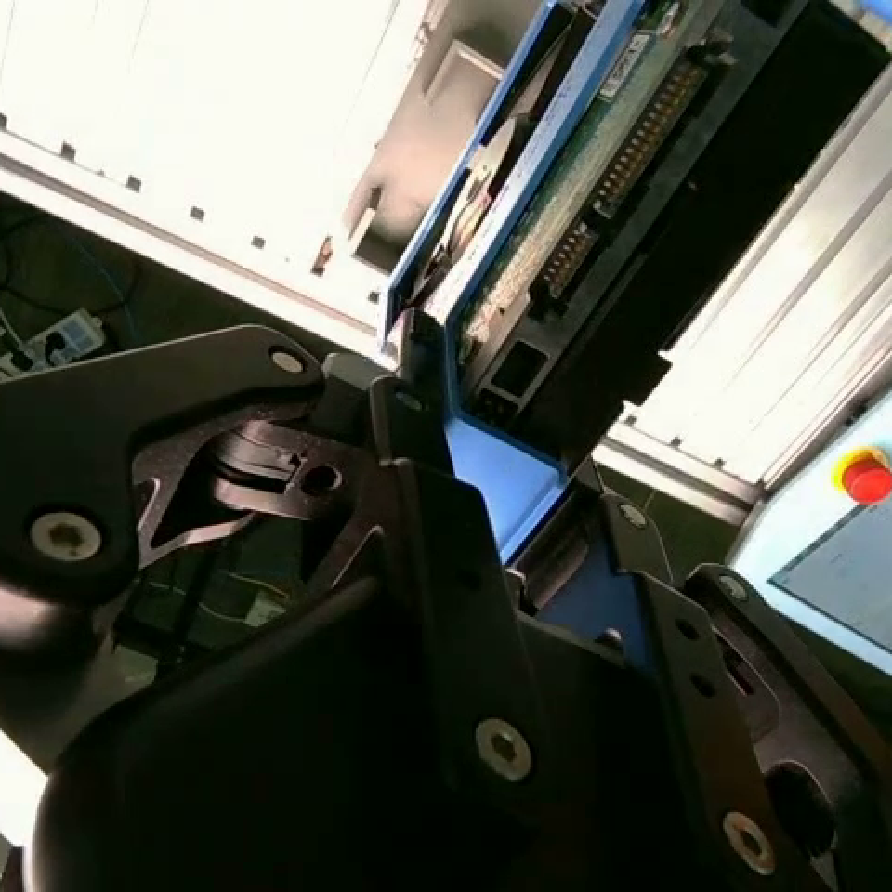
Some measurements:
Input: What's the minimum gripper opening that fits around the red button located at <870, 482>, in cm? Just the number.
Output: 3.0
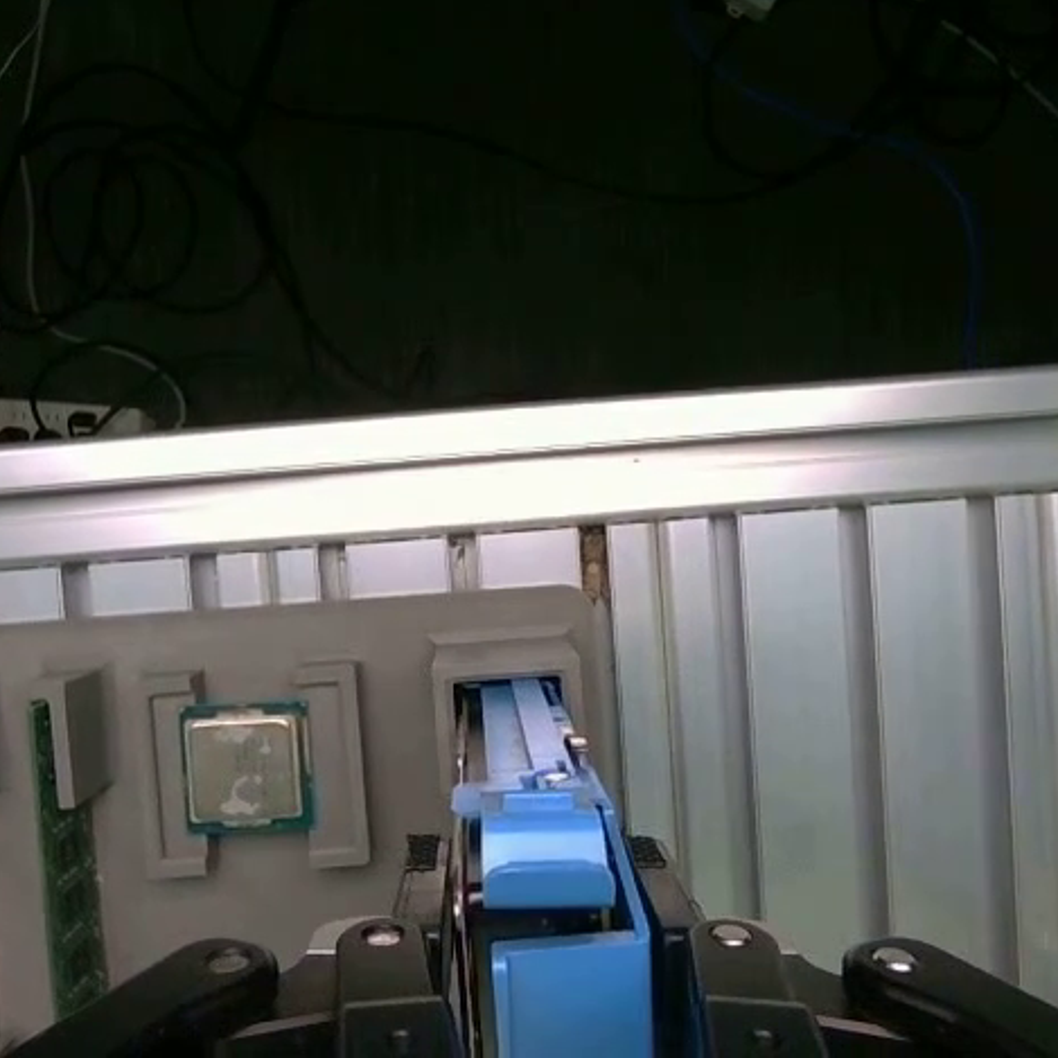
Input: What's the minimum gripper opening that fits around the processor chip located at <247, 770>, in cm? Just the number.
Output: 3.4
